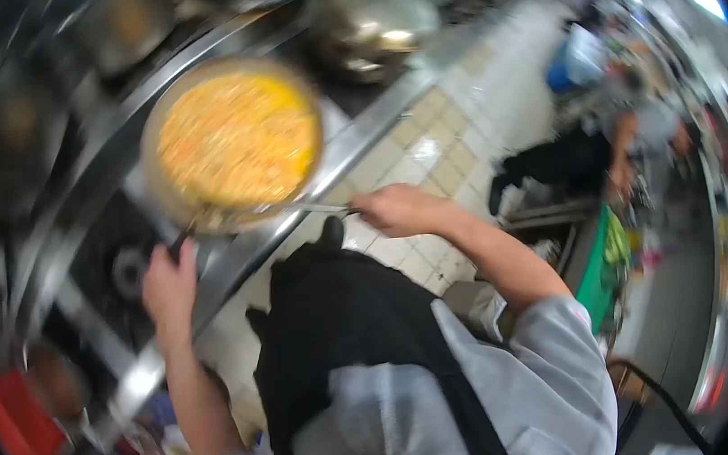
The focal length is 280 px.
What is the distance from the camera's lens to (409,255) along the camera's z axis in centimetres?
156.9

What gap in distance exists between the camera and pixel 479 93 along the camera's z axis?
5.886ft

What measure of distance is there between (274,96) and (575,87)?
294.6 centimetres

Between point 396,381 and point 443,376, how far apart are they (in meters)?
0.042

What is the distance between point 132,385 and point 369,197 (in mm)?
748

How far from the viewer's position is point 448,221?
358 mm

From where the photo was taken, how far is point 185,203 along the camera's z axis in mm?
461

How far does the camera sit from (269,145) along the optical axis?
1.645ft

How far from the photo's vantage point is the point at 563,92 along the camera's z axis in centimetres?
187.1

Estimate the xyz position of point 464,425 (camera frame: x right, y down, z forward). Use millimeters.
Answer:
(78, 152, 161)

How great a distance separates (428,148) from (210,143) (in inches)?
56.55

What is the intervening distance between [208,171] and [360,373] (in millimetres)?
444

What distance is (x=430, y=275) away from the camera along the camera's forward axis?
61.79 inches

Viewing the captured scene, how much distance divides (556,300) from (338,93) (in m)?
0.635

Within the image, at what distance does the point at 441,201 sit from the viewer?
364mm

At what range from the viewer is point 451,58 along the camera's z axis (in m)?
1.709

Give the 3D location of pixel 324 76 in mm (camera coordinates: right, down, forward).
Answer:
(-97, -379, 617)

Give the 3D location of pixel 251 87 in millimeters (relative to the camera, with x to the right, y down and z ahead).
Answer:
(-235, -296, 493)
